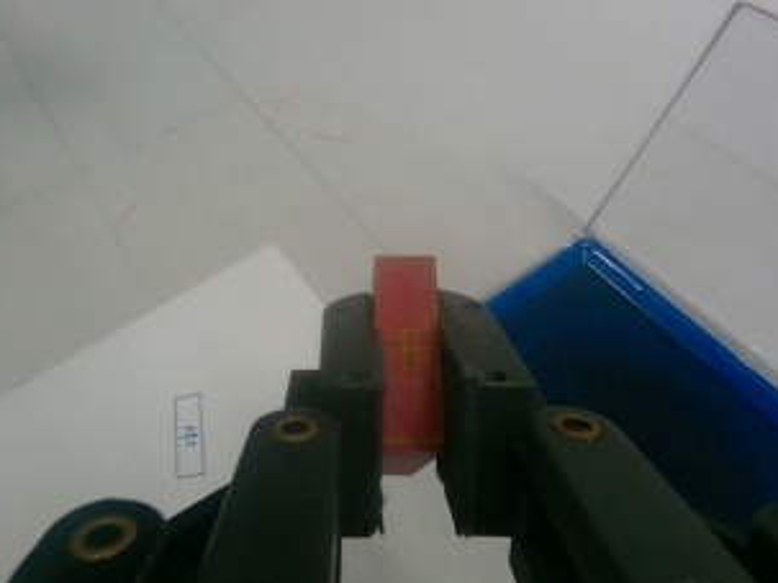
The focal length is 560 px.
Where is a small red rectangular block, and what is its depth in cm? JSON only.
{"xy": [406, 348], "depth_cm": 9.5}
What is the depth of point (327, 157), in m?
0.26
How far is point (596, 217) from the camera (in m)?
0.23
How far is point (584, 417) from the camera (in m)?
0.07
